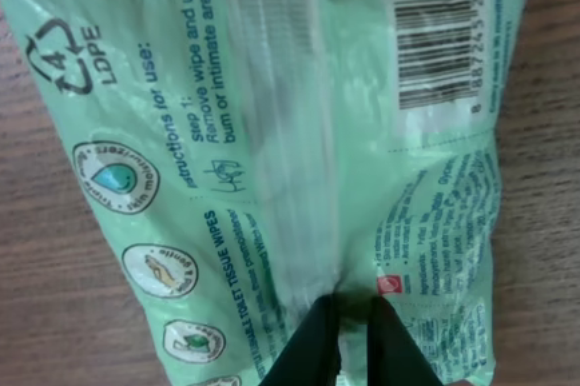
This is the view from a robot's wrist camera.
If a box is put right beside the barcode seen at [437, 18] on its left-hand side in the picture, is it horizontally closer to the pale green wipes pack seen at [263, 119] than the barcode seen at [437, 18] is? -> yes
Told to pick the object farther right in the photo, which should the robot choose: the barcode seen at [437, 18] or the pale green wipes pack seen at [263, 119]? -> the barcode
